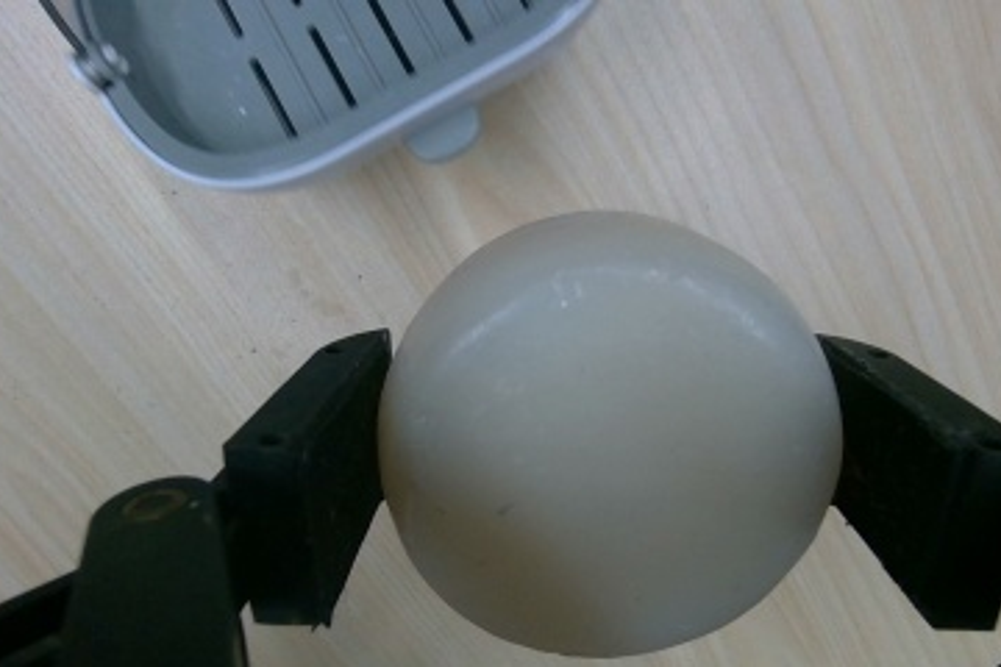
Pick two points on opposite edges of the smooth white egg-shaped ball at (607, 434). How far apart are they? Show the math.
Real span ≈ 6.2 cm
Opposite edges: (444, 597), (763, 279)
Apparent span = √((763 - 444)² + (597 - 279)²) = 450 px
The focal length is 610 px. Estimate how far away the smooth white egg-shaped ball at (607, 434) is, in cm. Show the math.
Distance = focal length · real span / apparent span = 610 · 6.2 / 450 = 8.4 cm
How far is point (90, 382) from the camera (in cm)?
19.5
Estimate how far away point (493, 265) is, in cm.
7.8
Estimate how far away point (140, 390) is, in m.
0.198
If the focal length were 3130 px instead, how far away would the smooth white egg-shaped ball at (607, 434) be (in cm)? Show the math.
Distance = focal length · real span / apparent span = 3130 · 6.2 / 450 = 43.1 cm
